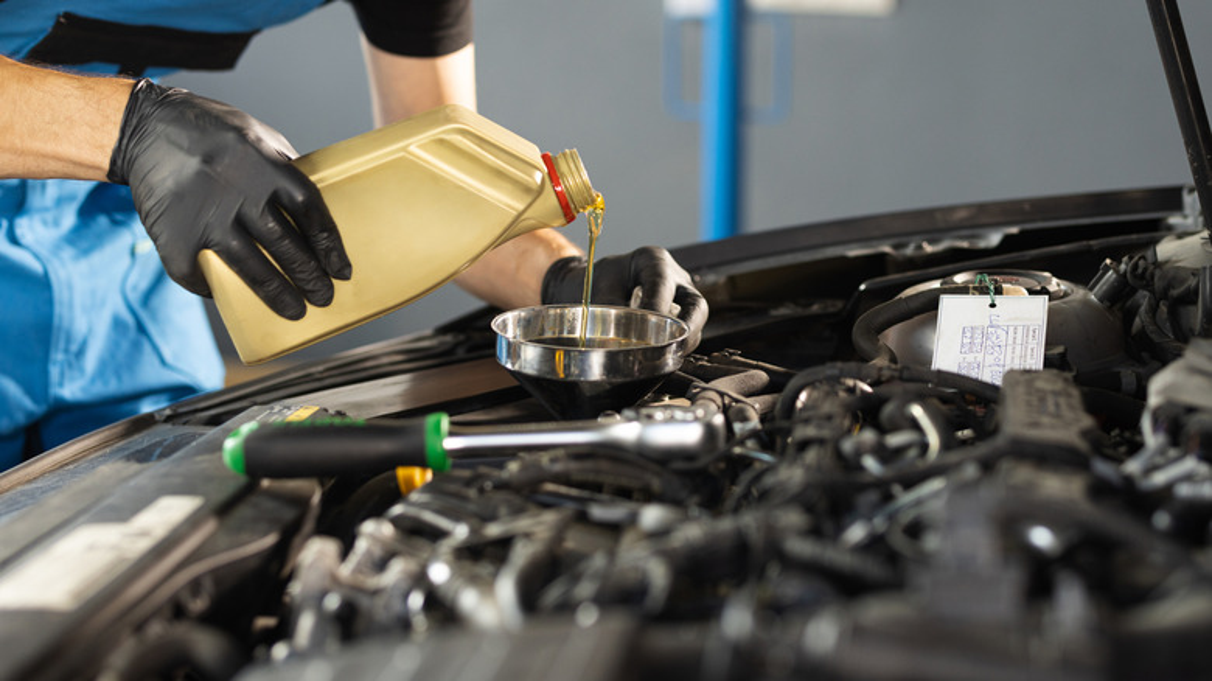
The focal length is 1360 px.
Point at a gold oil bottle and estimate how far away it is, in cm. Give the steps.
Pixel: (410, 220)
Opposite edges: (224, 319), (575, 151)
Size in the image = sqrt((575 - 224)^2 + (319 - 151)^2) = 389 px
Actual size ≈ 22.5 cm
Depth = focal length * actual size / size in the image = 1360 * 22.5 / 389 = 78.7 cm
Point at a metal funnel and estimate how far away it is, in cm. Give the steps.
Pixel: (594, 363)
Opposite edges: (498, 353), (681, 356)
Size in the image = sqrt((681 - 498)^2 + (356 - 353)^2) = 183 px
Actual size ≈ 9.7 cm
Depth = focal length * actual size / size in the image = 1360 * 9.7 / 183 = 72.1 cm
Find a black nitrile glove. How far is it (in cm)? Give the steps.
Pixel: (227, 198)
Opposite edges: (128, 108), (330, 294)
Size in the image = sqrt((330 - 128)^2 + (294 - 108)^2) = 275 px
Actual size ≈ 15.9 cm
Depth = focal length * actual size / size in the image = 1360 * 15.9 / 275 = 78.6 cm
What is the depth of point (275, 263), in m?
0.801
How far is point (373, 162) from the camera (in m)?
0.768
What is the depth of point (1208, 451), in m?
0.563
